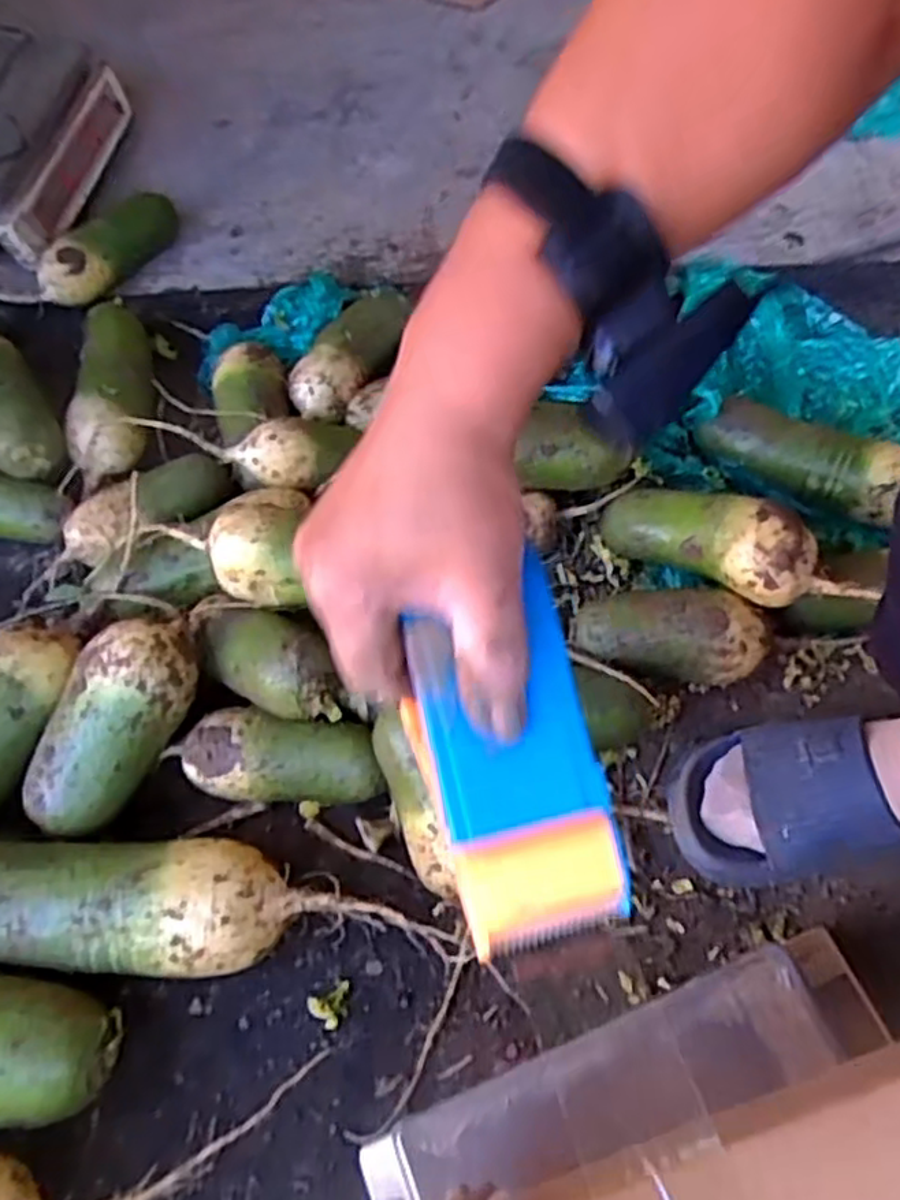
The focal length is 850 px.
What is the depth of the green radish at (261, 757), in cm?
59.8
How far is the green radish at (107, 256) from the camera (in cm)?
89.5
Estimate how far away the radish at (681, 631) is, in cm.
65.3
